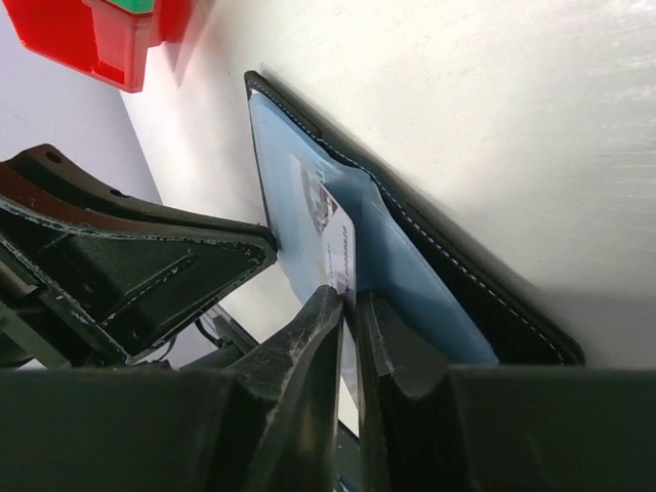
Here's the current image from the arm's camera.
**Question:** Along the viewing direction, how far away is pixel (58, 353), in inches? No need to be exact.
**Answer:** Pixel (58, 353) is at a depth of 8 in.

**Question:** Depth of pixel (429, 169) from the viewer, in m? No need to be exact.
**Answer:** The distance from the camera to pixel (429, 169) is 0.12 m.

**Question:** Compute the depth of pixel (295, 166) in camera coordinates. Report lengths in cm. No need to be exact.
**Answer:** Pixel (295, 166) has a depth from the camera of 16 cm.

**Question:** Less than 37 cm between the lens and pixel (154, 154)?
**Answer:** No.

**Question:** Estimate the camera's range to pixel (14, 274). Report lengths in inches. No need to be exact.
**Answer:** The depth of pixel (14, 274) is 8 in.

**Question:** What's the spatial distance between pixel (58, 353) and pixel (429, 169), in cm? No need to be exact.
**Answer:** The distance from pixel (58, 353) to pixel (429, 169) is 17 cm.

